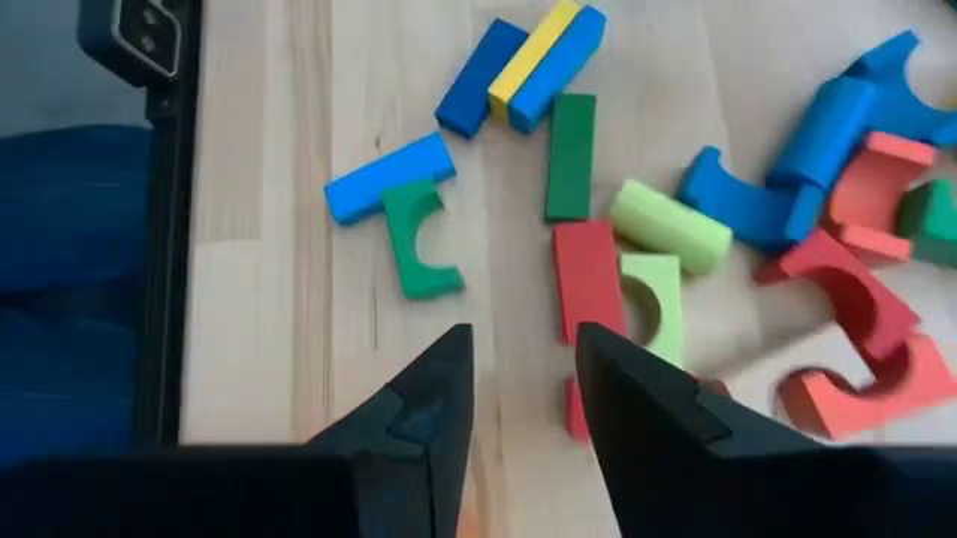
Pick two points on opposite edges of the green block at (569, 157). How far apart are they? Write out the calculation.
True size ≈ 2.2 cm
Edge pixels: (550, 156), (591, 159)
Apparent size = sqrt((591 - 550)^2 + (159 - 156)^2) = 41 px
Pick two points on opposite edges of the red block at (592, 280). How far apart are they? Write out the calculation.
True size ≈ 3.0 cm
Edge pixels: (558, 285), (618, 277)
Apparent size = sqrt((618 - 558)^2 + (285 - 277)^2) = 61 px
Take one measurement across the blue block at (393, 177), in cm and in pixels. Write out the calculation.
True size ≈ 7.5 cm
Edge pixels: (329, 209), (447, 151)
Apparent size = sqrt((447 - 329)^2 + (209 - 151)^2) = 131 px
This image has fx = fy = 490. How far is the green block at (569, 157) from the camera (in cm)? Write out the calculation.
Depth = focal length * true size / apparent size = 490 * 2.2 / 41 = 26.3 cm
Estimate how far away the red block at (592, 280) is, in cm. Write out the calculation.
Depth = focal length * true size / apparent size = 490 * 3.0 / 61 = 24.1 cm
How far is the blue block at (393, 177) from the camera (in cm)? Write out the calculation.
Depth = focal length * true size / apparent size = 490 * 7.5 / 131 = 28.1 cm
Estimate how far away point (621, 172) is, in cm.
27.9
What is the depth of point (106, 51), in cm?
27.4
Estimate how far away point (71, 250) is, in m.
0.619
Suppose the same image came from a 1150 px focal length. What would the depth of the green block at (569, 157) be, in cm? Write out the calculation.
Depth = focal length * true size / apparent size = 1150 * 2.2 / 41 = 61.7 cm
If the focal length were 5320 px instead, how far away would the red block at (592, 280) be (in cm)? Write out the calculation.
Depth = focal length * true size / apparent size = 5320 * 3.0 / 61 = 261.6 cm
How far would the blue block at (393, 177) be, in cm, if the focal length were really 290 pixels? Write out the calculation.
Depth = focal length * true size / apparent size = 290 * 7.5 / 131 = 16.6 cm
